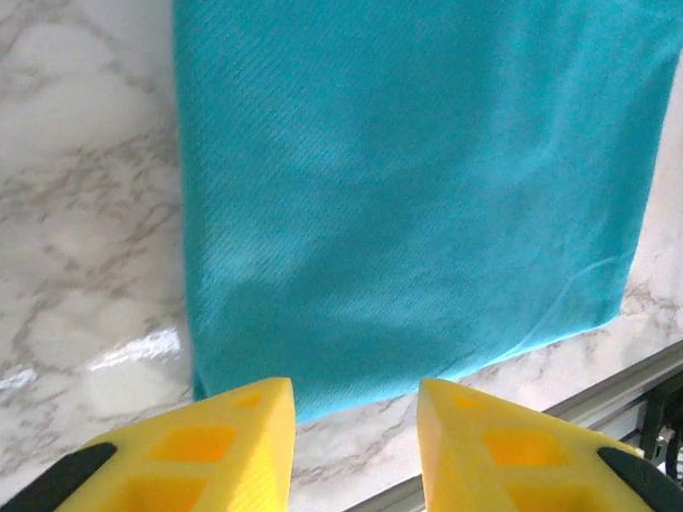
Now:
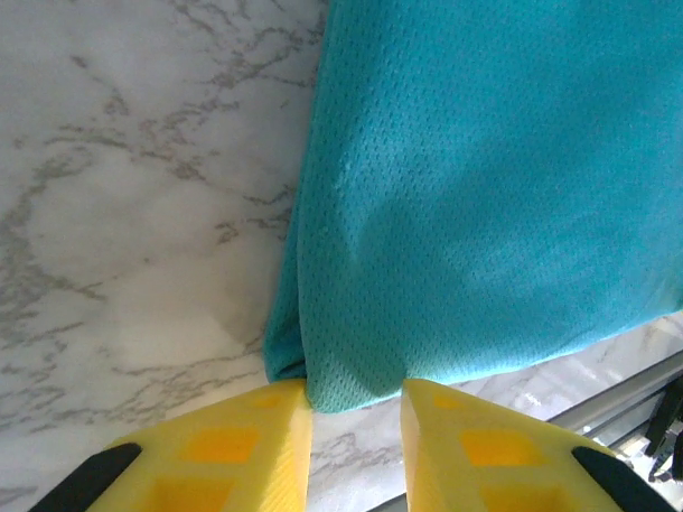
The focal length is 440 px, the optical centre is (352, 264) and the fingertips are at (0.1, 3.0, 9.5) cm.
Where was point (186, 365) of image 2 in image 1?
[139, 411]
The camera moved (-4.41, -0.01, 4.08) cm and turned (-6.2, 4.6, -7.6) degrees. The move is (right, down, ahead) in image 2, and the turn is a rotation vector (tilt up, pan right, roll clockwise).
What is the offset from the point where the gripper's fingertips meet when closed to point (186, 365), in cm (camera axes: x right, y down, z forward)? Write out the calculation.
Match in image 1: (139, 411)
Lens distortion: small
Corrected for the turn = (139, 411) rotated by (6.2, -4.6, 7.6) degrees = (85, 333)
Parallax in x = 85 - 186 = -101 px
Pixels from centre = 85 - 352 = -267 px
Depth = (focal length * move right - pixels from centre * move ahead) / parallax = (440 * (-4.41) - (-267) * 4.08) / (-101) = (-1940.4 - (-1089.36)) / (-101) = -851.04 / (-101) = 8.4 cm
Right of the camera = (x - centre x) * depth / focal length = (186 - 352) * 8.4 / 440 = -3.2 cm
Down from the camera = (y - centre y) * depth / focal length = (365 - 264) * 8.4 / 440 = 1.9 cm
Offset = (right, down, depth) - fingertips = (-3.2, 1.9, 8.4) - (0.1, 3.0, 9.5) = (-3.3, -1.1, -1.1) cm
Would closing now pinch that exact spot? maybe
